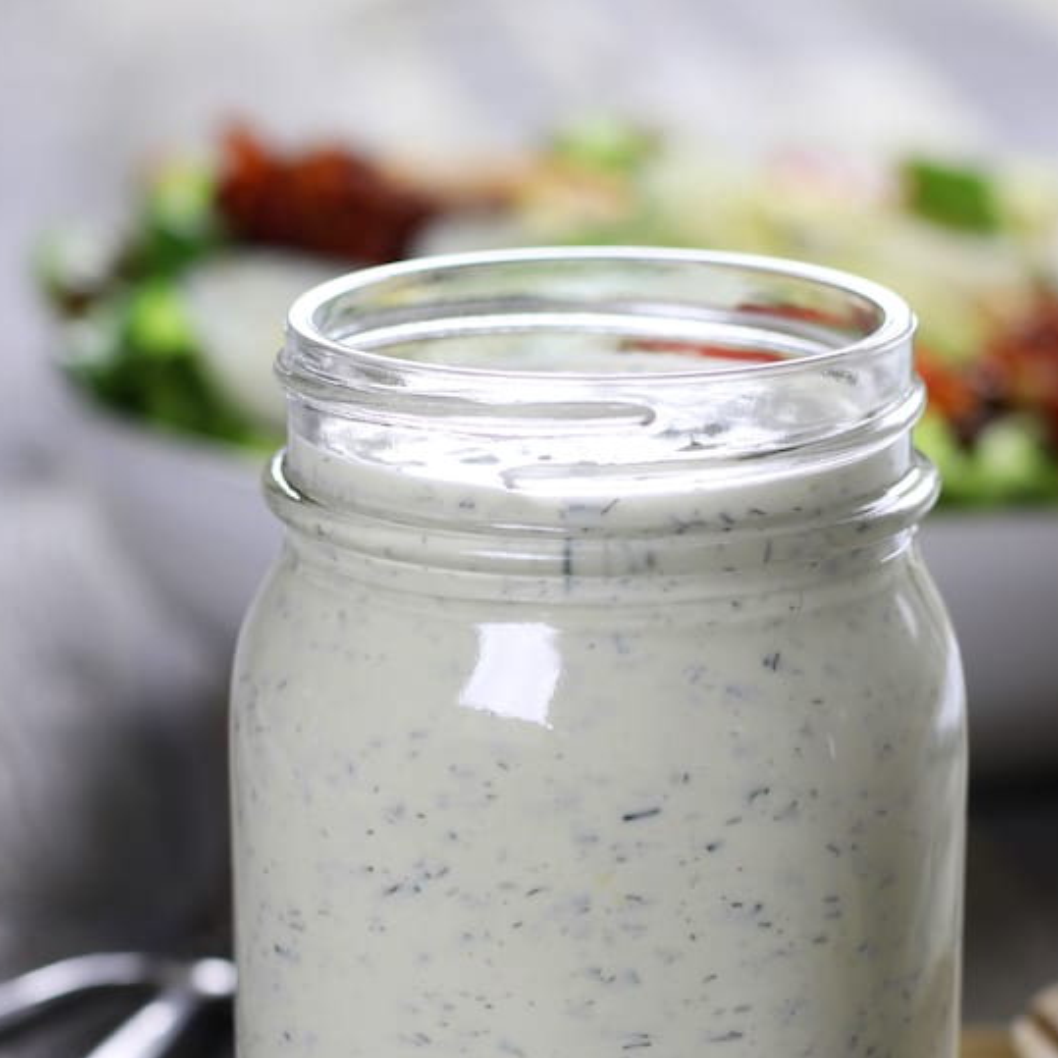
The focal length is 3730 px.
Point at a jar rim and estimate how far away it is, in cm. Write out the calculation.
Location: (391, 291)
Edges: (291, 326), (909, 315)
Size in the image = √((909 − 291)² + (326 − 315)²) = 618 px
Physical size ≈ 6.9 cm
Depth = focal length × physical size / size in the image = 3730 × 6.9 / 618 = 41.6 cm
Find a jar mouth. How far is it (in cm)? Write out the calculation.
Location: (597, 389)
Edges: (285, 389), (921, 395)
Size in the image = √((921 − 285)² + (395 − 389)²) = 636 px
Physical size ≈ 6.7 cm
Depth = focal length × physical size / size in the image = 3730 × 6.7 / 636 = 39.3 cm
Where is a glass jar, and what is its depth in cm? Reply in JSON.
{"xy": [597, 888], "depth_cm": 38.3}
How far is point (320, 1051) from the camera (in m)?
0.40
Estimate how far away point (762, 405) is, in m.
0.39
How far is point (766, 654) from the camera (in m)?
0.38
